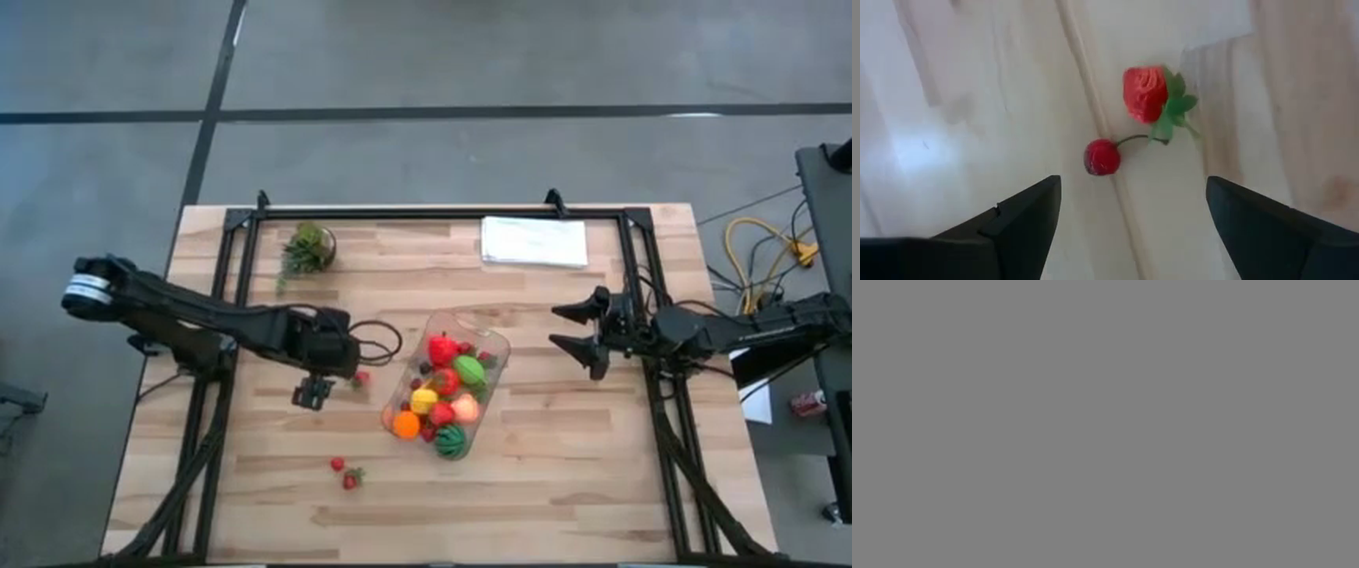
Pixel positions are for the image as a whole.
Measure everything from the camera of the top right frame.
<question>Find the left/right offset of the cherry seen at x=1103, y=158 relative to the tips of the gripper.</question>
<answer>Left: 1.5 cm</answer>
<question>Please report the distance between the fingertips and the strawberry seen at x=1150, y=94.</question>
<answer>4.6 cm</answer>
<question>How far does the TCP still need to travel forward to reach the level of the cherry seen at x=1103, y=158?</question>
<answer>3.7 cm</answer>
